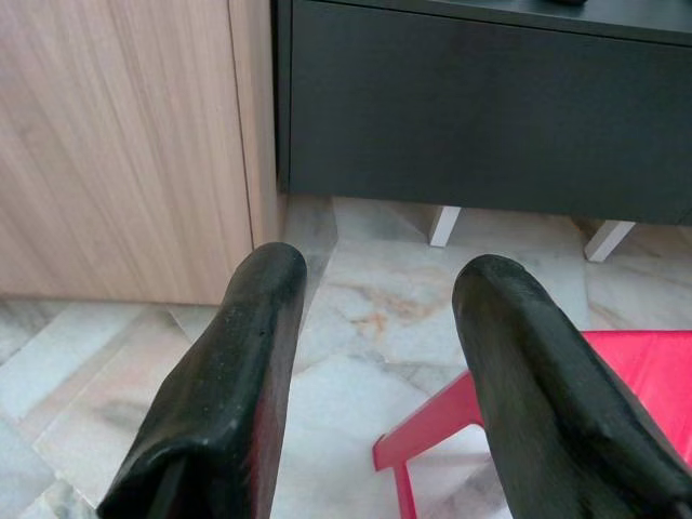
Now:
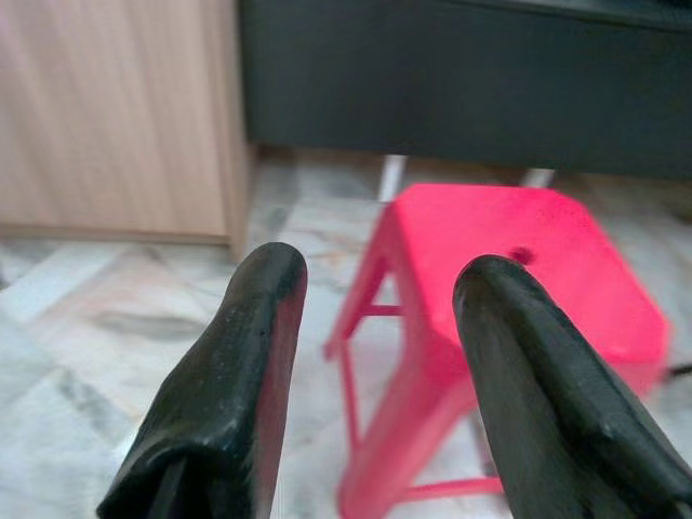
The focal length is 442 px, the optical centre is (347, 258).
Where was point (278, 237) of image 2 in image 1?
[312, 294]
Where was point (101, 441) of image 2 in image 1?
out of view
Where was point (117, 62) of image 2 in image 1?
[117, 127]
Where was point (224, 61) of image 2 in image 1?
[258, 118]
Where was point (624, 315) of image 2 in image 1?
out of view
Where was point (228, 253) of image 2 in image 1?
hidden
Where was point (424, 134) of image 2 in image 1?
[498, 184]
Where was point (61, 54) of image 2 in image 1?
[42, 119]
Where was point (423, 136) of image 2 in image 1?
[496, 186]
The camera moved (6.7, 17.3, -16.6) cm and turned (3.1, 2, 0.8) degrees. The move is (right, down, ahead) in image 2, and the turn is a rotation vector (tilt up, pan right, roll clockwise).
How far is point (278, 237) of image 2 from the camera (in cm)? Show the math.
Match in image 1: (312, 294)
Lens distortion: small
Without the rotation = (312, 294) rotated by (-3.1, -2, -0.8) degrees = (297, 319)
Disparity in y = 319 - 237 = 82 px
Pixels from centre = 319 - 258 = 61 px
Depth = (focal length × move down - pixels from centre × move ahead) / disparity = (442 × 17.3 - 61 × (-16.6)) / 82 = (7646.6 - (-1012.6)) / 82 = 8659.2 / 82 = 105.6 cm
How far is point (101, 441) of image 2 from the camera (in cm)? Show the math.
Match in image 1: out of view, so can't triangulate
Depth ≈ 69.8 cm
